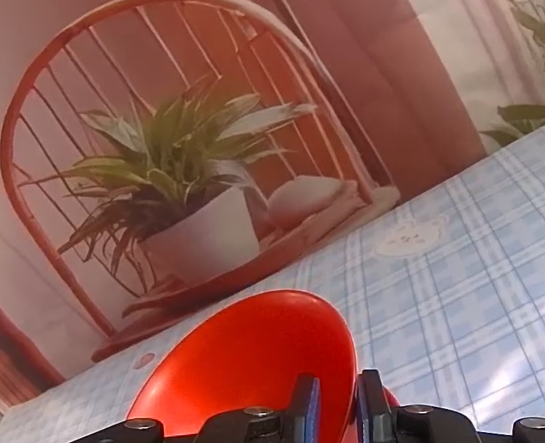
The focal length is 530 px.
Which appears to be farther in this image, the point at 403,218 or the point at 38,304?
the point at 38,304

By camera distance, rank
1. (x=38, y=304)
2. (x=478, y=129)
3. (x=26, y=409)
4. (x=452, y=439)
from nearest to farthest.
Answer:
1. (x=452, y=439)
2. (x=478, y=129)
3. (x=26, y=409)
4. (x=38, y=304)

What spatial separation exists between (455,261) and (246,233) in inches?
12.27

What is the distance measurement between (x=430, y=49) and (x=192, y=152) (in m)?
0.278

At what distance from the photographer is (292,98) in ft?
1.845

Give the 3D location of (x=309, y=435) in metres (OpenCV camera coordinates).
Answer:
(0.007, 0.042, 0.100)

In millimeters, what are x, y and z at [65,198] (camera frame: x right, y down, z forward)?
(-250, -30, 621)

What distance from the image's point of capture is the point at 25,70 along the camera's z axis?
0.552 m

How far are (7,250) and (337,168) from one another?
1.439 feet

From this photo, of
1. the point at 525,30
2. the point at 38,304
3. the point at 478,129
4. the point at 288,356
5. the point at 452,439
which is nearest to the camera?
the point at 452,439

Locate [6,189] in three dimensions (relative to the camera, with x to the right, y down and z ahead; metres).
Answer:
(-0.333, -0.043, 0.620)

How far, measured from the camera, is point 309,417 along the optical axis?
4.14 inches

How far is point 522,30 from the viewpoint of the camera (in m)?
0.508

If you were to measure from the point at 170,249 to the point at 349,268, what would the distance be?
27.3 cm

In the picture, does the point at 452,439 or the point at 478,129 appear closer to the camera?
the point at 452,439

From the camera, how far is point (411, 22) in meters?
0.520

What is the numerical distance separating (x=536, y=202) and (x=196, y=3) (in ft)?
1.231

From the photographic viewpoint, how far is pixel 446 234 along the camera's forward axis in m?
0.392

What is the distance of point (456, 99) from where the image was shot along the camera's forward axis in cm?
55.4

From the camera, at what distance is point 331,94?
56.1 cm

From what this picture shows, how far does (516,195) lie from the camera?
376 millimetres

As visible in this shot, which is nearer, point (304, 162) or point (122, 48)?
point (122, 48)

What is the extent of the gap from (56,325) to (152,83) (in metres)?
0.369
